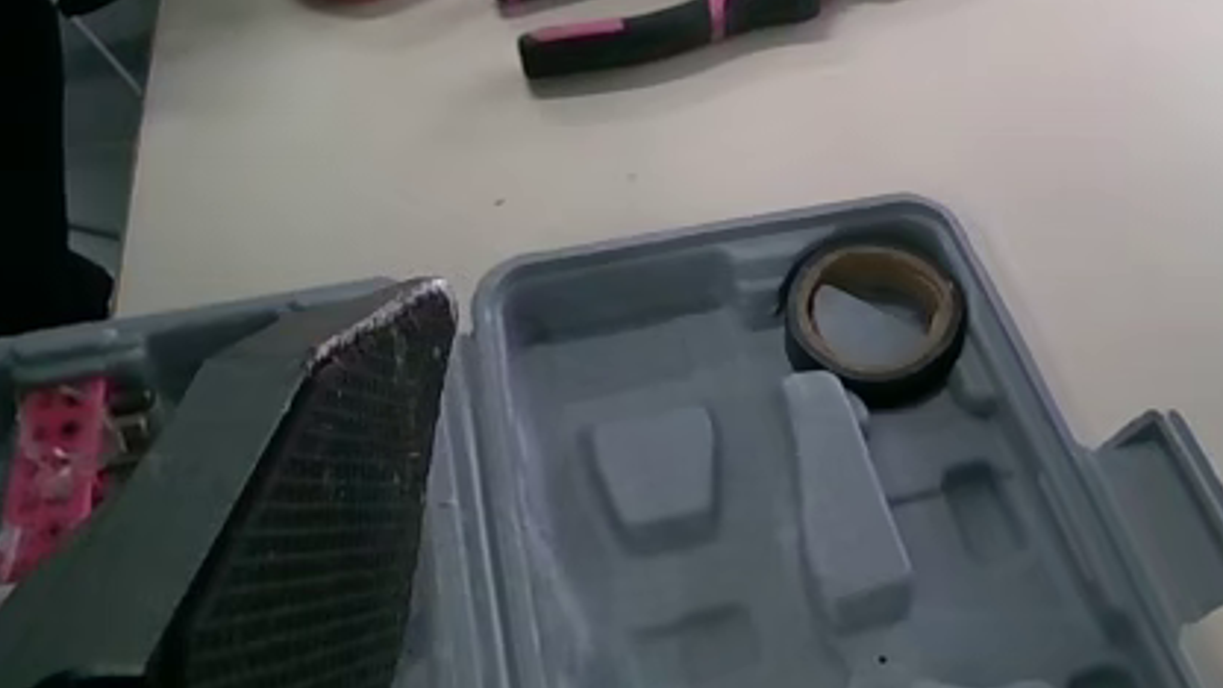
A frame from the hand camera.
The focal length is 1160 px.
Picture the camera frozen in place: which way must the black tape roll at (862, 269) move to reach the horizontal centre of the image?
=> left
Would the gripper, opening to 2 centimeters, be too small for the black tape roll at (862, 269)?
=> yes
